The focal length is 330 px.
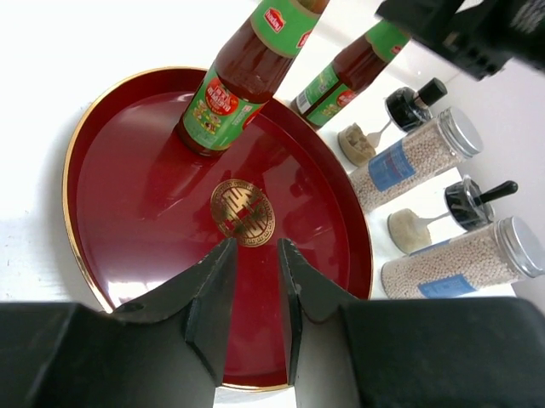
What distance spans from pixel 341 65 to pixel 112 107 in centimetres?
24.6

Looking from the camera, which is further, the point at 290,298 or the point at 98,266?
the point at 98,266

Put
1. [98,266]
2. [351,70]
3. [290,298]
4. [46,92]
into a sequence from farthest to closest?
[351,70] > [46,92] > [98,266] > [290,298]

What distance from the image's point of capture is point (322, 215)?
0.38 metres

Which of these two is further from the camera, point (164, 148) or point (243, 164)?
point (243, 164)

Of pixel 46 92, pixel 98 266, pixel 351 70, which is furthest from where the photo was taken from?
pixel 351 70

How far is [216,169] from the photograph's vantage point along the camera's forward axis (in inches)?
12.59

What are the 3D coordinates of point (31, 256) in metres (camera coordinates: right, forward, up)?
(-0.148, 0.207, -0.030)

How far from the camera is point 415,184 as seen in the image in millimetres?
387

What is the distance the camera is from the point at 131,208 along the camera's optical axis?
25.5 centimetres

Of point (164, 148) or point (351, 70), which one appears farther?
point (351, 70)

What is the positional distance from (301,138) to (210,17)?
199 mm

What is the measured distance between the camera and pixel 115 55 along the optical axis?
1.021 feet

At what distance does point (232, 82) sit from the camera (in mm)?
247

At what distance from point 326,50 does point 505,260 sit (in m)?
0.45

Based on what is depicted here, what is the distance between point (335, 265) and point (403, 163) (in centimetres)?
13.9

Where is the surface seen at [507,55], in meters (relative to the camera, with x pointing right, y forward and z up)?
(0.184, 0.251, 0.117)

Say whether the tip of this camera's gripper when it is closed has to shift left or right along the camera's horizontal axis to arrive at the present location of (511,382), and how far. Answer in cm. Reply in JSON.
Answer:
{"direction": "right", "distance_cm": 2.6}

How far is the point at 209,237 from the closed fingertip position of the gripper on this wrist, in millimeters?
141

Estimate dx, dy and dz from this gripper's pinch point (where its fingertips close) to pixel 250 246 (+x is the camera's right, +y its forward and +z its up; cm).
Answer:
(-0.9, 15.5, -1.7)

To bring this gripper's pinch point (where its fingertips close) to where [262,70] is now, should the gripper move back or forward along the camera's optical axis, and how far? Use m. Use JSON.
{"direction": "forward", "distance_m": 0.086}

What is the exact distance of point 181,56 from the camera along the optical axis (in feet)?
1.19

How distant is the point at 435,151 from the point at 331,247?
149mm

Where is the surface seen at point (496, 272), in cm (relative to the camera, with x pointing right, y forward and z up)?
(21.6, 30.7, -6.0)

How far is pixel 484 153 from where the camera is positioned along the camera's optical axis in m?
0.73

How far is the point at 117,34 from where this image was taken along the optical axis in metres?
0.32

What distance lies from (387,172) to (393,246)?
11.1 cm
